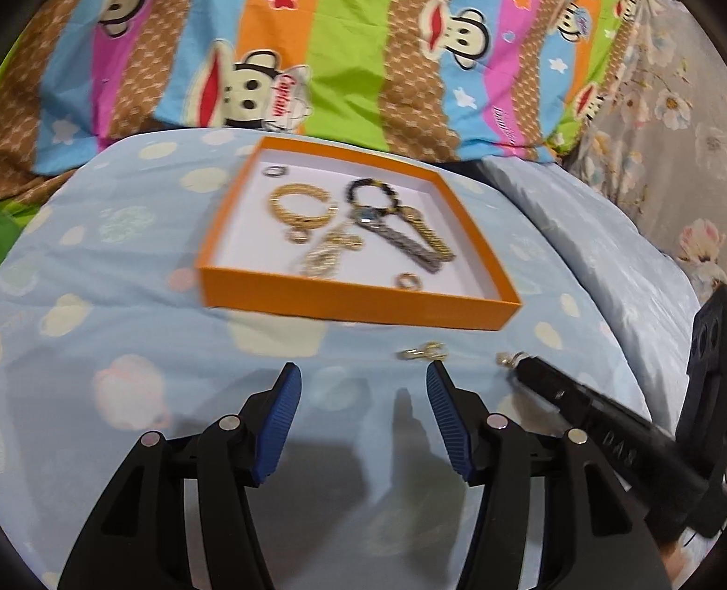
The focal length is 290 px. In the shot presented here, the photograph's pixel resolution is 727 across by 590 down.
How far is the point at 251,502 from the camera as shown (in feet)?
0.300

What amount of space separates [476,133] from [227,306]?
0.562 m

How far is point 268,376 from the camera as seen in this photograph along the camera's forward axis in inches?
5.28

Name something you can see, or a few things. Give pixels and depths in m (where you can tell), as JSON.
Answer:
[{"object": "dark beaded bracelet", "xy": [374, 194]}, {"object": "orange box", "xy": [362, 308], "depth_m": 0.161}, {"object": "gold watch", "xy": [430, 236], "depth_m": 0.255}, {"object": "ring", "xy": [408, 281]}, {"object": "silver watch", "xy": [400, 243], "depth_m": 0.233}, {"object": "pearl string", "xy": [323, 260]}]

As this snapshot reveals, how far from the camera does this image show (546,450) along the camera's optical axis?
64 millimetres

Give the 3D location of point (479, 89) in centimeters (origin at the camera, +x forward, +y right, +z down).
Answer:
(50.5, 27.4, -48.3)

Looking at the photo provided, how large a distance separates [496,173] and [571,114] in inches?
26.61

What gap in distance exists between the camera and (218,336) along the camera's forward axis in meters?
0.139

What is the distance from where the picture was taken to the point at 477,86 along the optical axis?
502 mm

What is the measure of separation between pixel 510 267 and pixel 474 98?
1.591 feet

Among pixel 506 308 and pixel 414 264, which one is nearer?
pixel 506 308

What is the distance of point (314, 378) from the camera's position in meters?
0.141

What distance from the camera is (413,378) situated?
156 mm

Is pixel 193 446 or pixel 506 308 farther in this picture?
pixel 506 308

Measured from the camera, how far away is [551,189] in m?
0.484

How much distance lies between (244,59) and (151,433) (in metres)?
0.504

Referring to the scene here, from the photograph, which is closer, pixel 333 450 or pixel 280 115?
pixel 333 450

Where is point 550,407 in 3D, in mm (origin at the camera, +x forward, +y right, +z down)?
(165, 136, 82)
